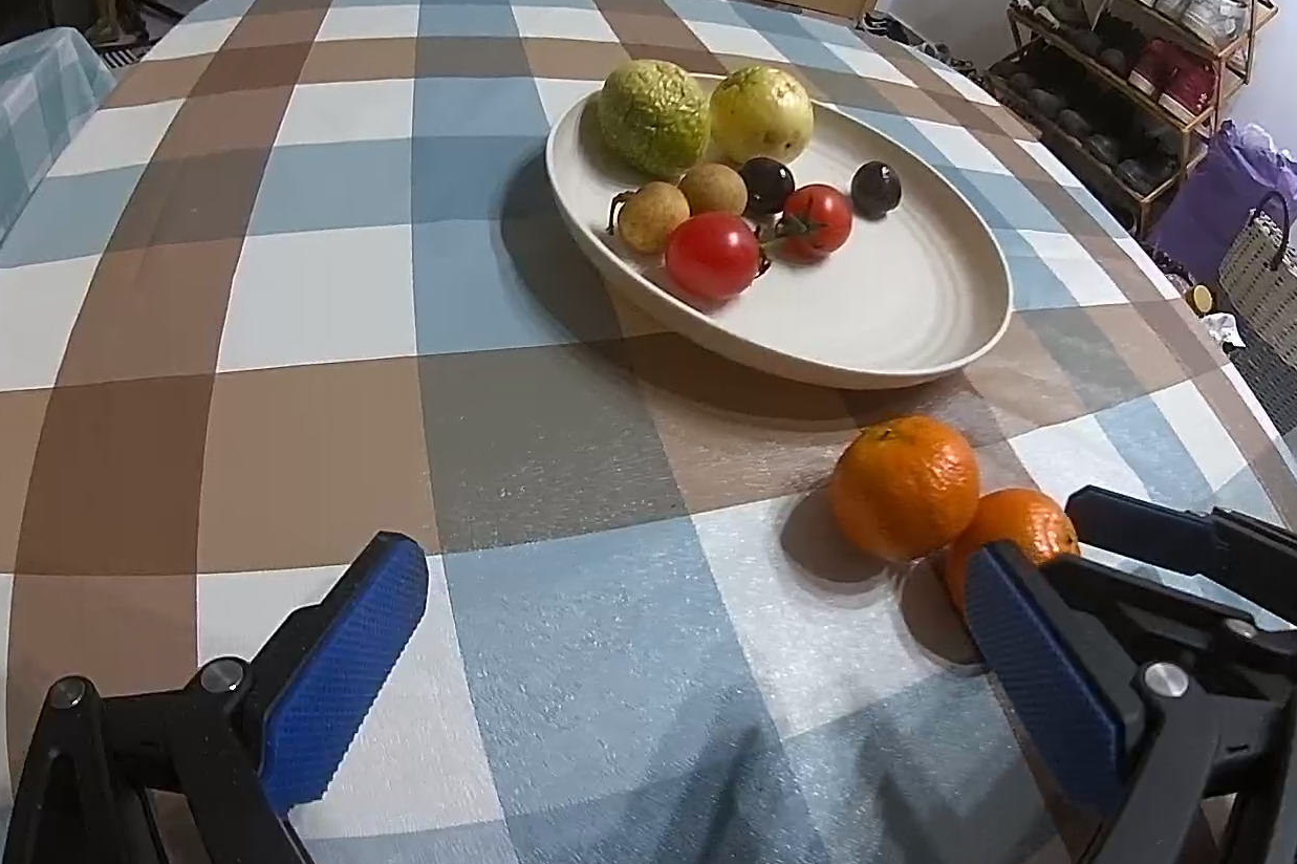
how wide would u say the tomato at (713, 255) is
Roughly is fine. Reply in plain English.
From the image, the width of the tomato at (713, 255) is estimated at 0.04m.
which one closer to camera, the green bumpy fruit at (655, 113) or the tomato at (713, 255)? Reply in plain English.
Comparing the green bumpy fruit at (655, 113) and the tomato at (713, 255), the smaller distance from the camera belongs to the tomato.
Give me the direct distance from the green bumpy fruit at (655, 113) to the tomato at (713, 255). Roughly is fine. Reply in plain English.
Straight-line distance, the green bumpy fruit at (655, 113) to the tomato at (713, 255): 0.08m.
